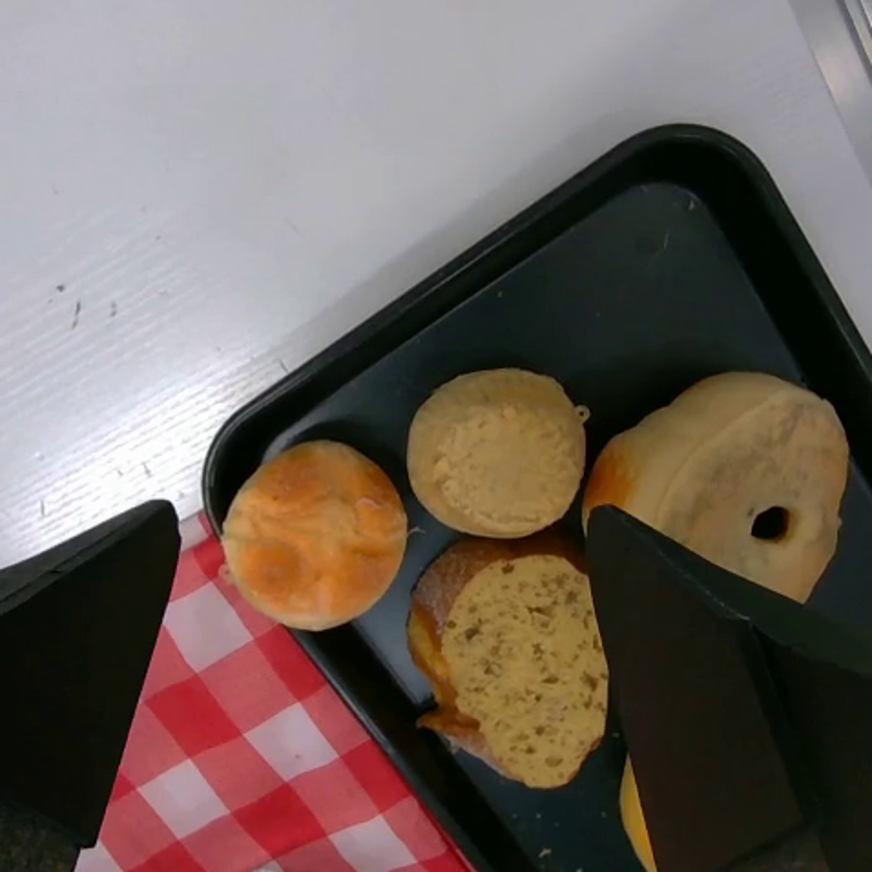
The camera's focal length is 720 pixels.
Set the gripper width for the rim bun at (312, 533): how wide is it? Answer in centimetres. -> Roughly 6.7 cm.
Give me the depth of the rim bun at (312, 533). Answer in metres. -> Roughly 0.245 m.
